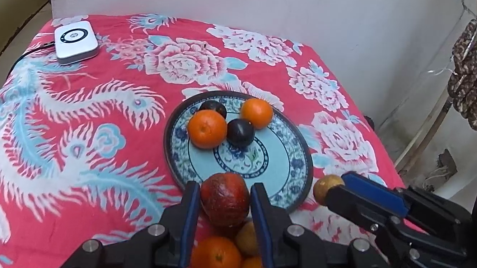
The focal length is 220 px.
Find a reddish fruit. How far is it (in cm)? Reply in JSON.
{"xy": [225, 198], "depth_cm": 11.6}
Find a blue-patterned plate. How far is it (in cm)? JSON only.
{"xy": [277, 159], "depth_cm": 21.7}
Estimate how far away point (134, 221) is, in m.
0.145
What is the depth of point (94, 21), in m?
0.284
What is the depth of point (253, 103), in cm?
22.1
